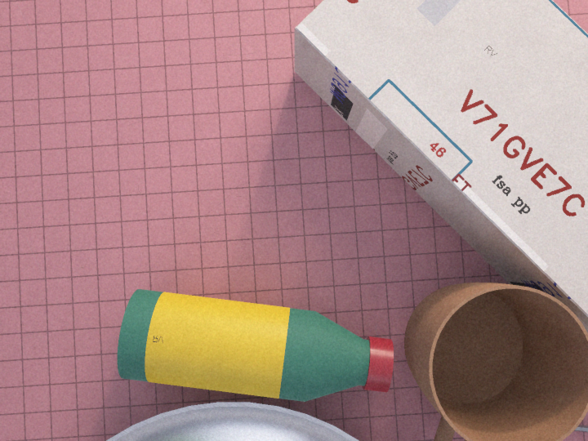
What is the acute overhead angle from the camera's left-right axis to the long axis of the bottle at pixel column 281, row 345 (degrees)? 7
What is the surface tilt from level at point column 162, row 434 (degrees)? 35
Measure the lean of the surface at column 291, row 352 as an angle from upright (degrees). 79
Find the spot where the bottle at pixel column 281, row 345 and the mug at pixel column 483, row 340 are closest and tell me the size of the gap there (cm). 1
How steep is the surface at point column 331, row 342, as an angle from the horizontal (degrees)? 39
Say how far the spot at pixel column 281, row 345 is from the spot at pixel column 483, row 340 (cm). 13
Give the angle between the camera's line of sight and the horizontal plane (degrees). 86
